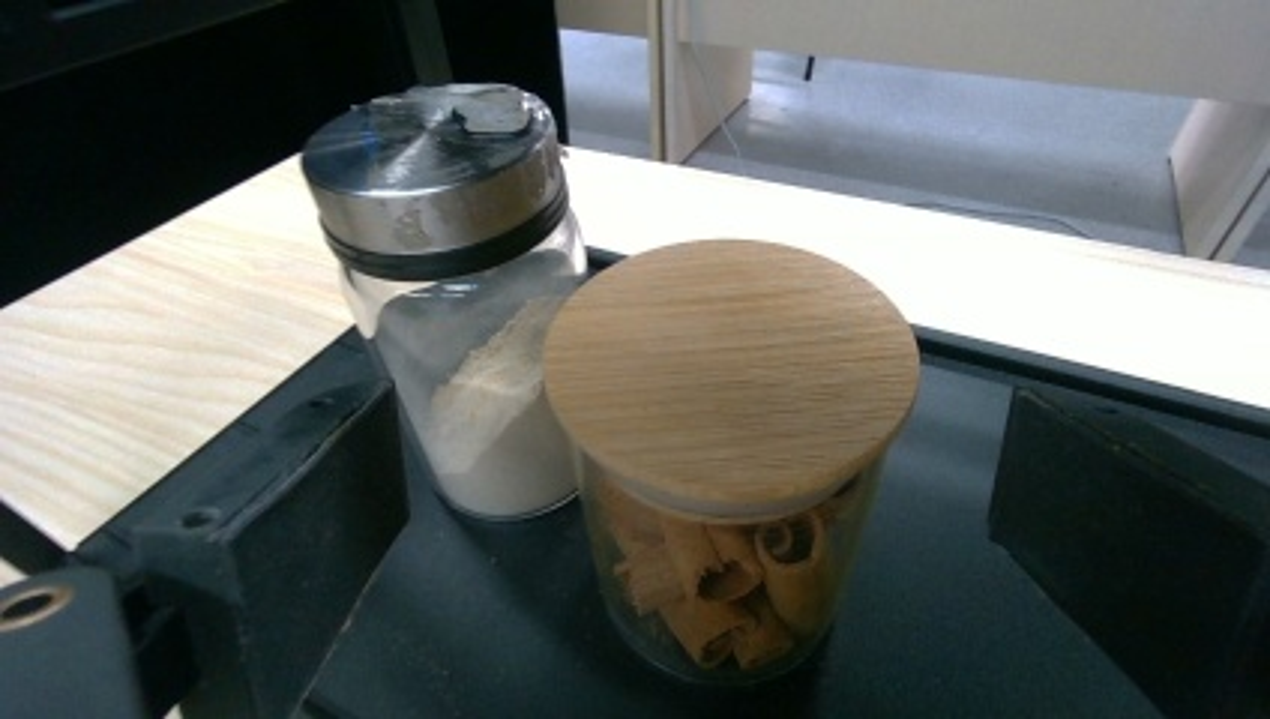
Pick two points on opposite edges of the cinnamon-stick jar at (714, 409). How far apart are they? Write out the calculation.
Physical size ≈ 10.1 cm
Edges: (629, 645), (775, 245)
Apparent size = √((775 - 629)² + (645 - 245)²) = 426 px
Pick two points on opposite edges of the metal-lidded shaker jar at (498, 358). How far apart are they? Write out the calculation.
Physical size ≈ 11.4 cm
Edges: (411, 91), (547, 509)
Apparent size = √((547 - 411)² + (509 - 91)²) = 440 px
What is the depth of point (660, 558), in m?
0.123
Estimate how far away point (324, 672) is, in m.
0.162
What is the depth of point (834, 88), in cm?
211.0
